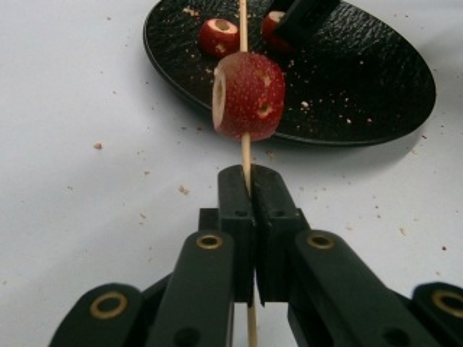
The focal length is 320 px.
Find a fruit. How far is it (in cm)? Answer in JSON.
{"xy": [249, 80], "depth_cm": 8.2}
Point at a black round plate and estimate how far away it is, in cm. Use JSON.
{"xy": [359, 99], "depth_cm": 21.5}
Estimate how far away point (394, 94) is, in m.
0.217
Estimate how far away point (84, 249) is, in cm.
13.7
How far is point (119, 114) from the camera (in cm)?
19.0
